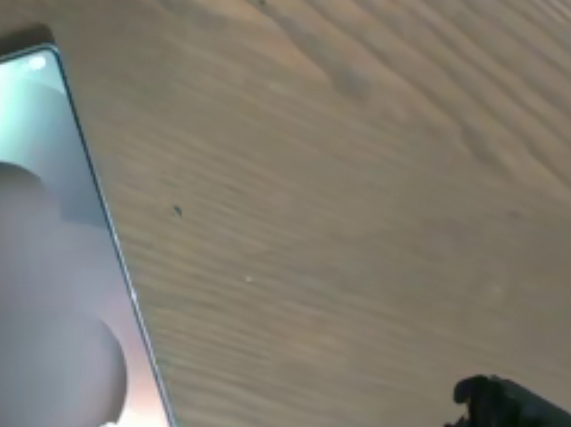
A straight line from the surface at [182, 182] to the surface at [77, 223] would be 5 centimetres long.
Seen from the camera, the surface at [29, 98] lies at a depth of 23 centimetres.
As the crow flies, the surface at [538, 275] to the surface at [297, 1] is 20 centimetres.
Given the surface at [297, 1] and the surface at [538, 275], the farther one from the lens is the surface at [538, 275].
